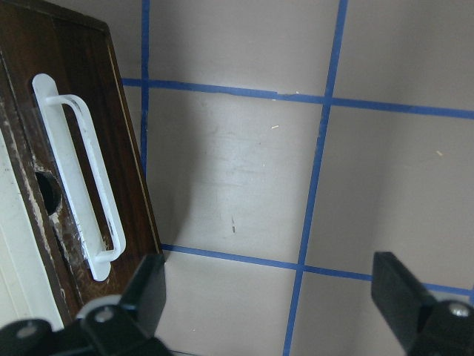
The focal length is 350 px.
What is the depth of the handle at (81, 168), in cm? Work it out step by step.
True size ≈ 16.2 cm
Opposite edges: (59, 95), (110, 260)
Apparent size = sqrt((110 - 59)^2 + (260 - 95)^2) = 173 px
Depth = focal length * true size / apparent size = 350 * 16.2 / 173 = 32.8 cm
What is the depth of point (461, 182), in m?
0.434
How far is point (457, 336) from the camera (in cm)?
8.7
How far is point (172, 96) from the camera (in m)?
0.454
